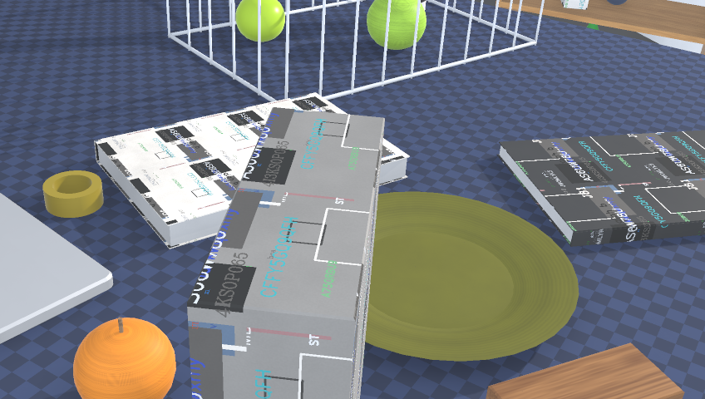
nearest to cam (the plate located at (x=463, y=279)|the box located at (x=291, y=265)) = the box
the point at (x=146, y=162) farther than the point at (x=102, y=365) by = 25.8 cm
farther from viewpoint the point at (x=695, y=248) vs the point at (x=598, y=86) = the point at (x=598, y=86)
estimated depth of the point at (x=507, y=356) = 56.8 cm
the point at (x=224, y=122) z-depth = 80.5 cm
